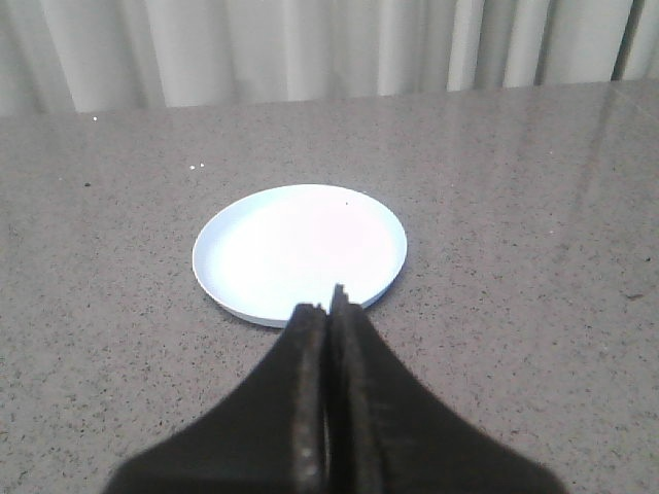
Can you see whether the surface at (366, 395) or the plate at (299, 252) is farther from the camera?
the plate at (299, 252)
How far does the camera sit from the counter at (515, 257) in cm? Round it.
roughly 44 cm
Which one's nearer, the surface at (493, 195) or the surface at (126, 289)?
the surface at (126, 289)
Work out which of the surface at (139, 239) and the surface at (535, 119) is closer to the camera.
the surface at (139, 239)
